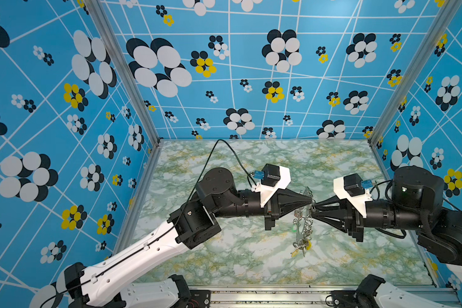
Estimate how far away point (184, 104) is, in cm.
109.3
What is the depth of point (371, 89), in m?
1.027
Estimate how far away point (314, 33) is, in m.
0.855
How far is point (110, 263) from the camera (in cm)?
41.1
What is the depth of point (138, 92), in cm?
102.6
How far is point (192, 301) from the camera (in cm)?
74.8
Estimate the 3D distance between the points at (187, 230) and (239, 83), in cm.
75.6
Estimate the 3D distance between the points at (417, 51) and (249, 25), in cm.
66.3
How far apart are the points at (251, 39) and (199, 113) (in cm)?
43.3
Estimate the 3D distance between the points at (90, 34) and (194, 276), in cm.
90.5
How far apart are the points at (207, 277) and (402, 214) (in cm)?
66.0
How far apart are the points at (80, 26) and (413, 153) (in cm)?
133.3
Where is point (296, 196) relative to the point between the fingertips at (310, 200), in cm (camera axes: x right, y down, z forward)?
-3.2, -1.0, -1.2
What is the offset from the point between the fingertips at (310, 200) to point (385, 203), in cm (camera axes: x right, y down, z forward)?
13.6, 0.1, -3.5
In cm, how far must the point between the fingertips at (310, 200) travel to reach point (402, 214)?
16.8
